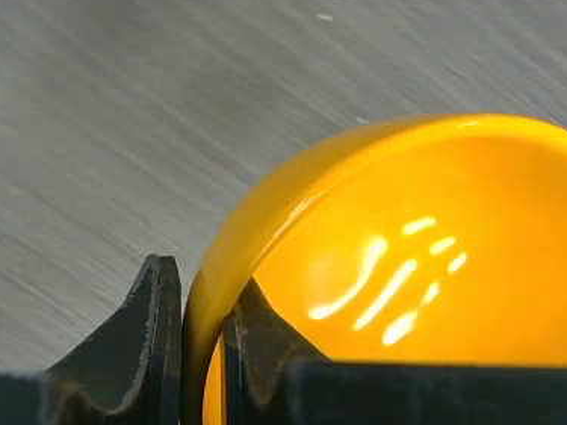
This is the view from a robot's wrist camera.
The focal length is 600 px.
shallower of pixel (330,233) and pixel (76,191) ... pixel (330,233)
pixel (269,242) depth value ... 4.1 in
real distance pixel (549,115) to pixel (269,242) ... 10.8 in
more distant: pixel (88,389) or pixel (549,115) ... pixel (549,115)
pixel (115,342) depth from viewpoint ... 3.5 in
